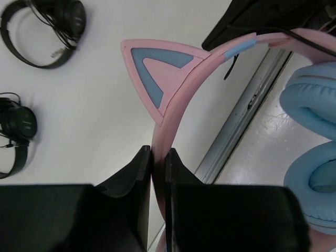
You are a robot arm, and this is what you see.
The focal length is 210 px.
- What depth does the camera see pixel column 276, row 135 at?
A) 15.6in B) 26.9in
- A) 15.6in
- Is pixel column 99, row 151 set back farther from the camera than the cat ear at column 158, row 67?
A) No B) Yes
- B) Yes
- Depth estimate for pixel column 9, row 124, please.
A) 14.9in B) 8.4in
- A) 14.9in
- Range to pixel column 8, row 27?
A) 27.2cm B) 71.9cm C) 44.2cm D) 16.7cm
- C) 44.2cm
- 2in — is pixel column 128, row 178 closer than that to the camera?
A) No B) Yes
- A) No
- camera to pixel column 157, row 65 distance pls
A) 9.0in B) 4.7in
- B) 4.7in
